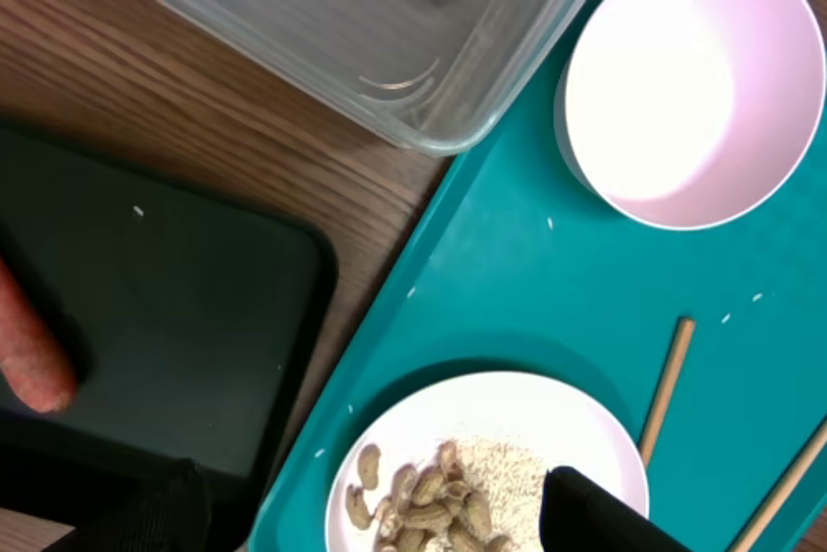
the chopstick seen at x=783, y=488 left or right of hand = Right.
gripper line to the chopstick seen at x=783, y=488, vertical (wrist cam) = Down by 0.178m.
